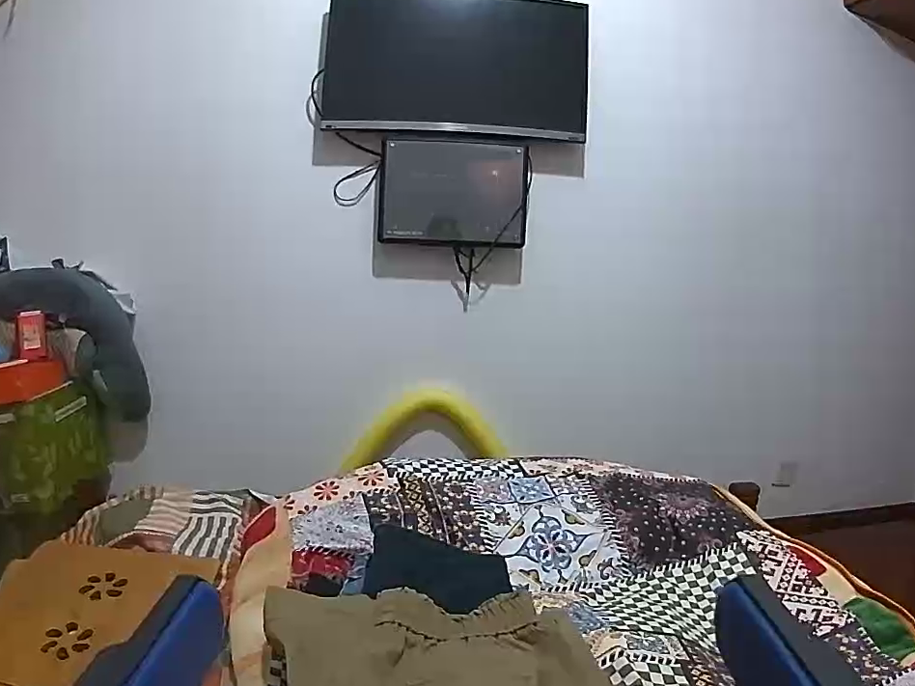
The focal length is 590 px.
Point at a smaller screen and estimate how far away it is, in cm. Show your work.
Location: (453, 192)
Opposite edges: (379, 188), (524, 194)
Size in the image = sqrt((524 - 379)^2 + (194 - 188)^2) = 145 px
True size: about 39.1 cm
Depth = focal length * true size / size in the image = 590 * 39.1 / 145 = 159.1 cm
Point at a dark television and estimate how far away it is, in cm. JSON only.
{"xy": [457, 62], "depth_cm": 141.8}
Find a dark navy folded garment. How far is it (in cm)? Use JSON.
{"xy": [438, 568], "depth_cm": 72.7}
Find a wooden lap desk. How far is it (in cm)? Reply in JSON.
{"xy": [76, 621], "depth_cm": 63.5}
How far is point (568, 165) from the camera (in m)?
1.596
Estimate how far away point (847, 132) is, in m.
1.636
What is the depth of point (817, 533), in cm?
199.7
